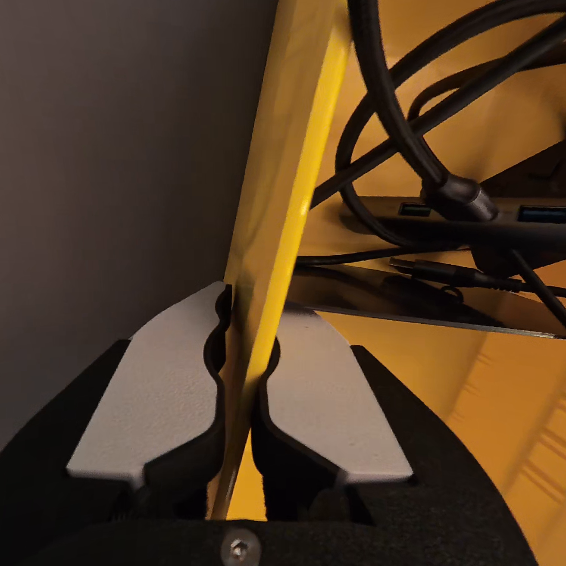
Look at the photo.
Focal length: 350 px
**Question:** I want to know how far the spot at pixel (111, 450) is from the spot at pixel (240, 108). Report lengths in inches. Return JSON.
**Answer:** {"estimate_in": 5.7}

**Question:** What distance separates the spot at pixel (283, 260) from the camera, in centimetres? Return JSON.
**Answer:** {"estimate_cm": 8.3}

